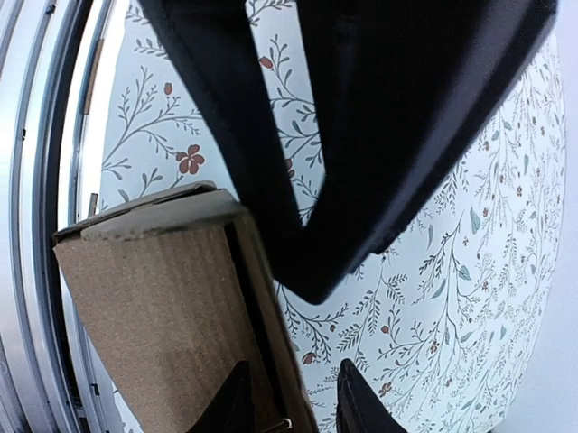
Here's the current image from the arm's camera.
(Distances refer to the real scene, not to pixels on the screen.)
Operator: The spot at pixel <51, 34> to the spot at pixel <164, 418>, how far? Round it. Use a full sentence.
Robot: The spot at pixel <51, 34> and the spot at pixel <164, 418> sit about 23 centimetres from each other.
Operator: Depth reading at the spot at pixel <465, 195>? Round it. Use a full sentence.
Robot: The camera sees the spot at pixel <465, 195> at a depth of 29 centimetres.
Operator: Which is farther away in this picture, the spot at pixel <289, 88> or the spot at pixel <536, 348>? Use a full sentence.
Robot: Looking at the spot at pixel <289, 88> and the spot at pixel <536, 348>, the one further back is the spot at pixel <536, 348>.
Operator: How far is it from the spot at pixel <536, 348> over to the spot at pixel <465, 195>? Round it. Use a full sentence.
Robot: From the spot at pixel <536, 348> to the spot at pixel <465, 195> it is 47 centimetres.
